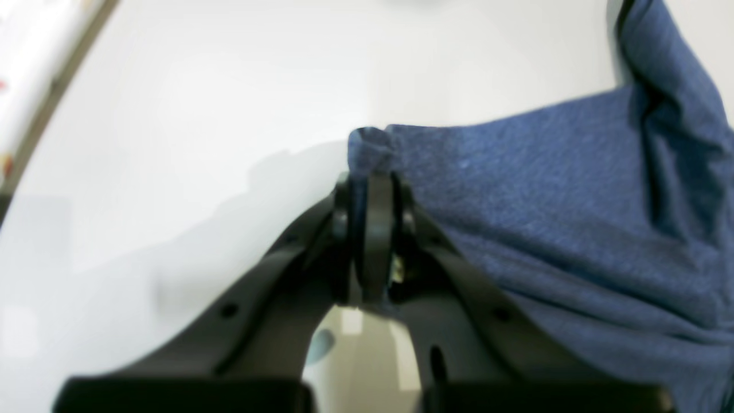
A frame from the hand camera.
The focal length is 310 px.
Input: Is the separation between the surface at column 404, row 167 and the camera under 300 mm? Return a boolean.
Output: true
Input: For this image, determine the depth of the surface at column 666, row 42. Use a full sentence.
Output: The depth at the surface at column 666, row 42 is 206 mm.
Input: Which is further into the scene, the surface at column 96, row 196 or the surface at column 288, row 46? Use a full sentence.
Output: Between the surface at column 96, row 196 and the surface at column 288, row 46, the object deeper in the scene is the surface at column 288, row 46.
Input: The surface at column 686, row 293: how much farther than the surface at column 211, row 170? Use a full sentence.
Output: The depth of the surface at column 686, row 293 exceeds that of the surface at column 211, row 170 by 59 mm.
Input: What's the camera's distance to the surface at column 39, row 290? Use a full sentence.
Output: The camera's distance to the surface at column 39, row 290 comes out to 107 mm.
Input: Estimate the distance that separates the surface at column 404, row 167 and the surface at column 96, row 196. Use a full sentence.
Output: The actual distance between the surface at column 404, row 167 and the surface at column 96, row 196 is close to 125 mm.
